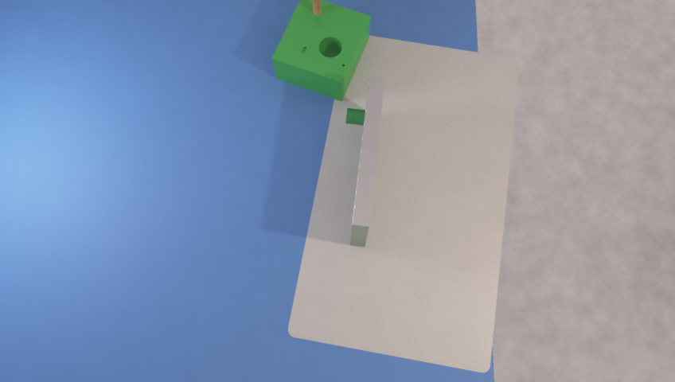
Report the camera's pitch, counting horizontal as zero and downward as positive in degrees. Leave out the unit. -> 73
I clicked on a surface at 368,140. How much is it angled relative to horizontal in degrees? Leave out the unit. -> 0
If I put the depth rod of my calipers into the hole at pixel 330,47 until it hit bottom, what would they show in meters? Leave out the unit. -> 0.026
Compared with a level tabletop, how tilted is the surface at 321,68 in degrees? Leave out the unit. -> 0
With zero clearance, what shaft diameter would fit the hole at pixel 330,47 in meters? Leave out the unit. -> 0.035
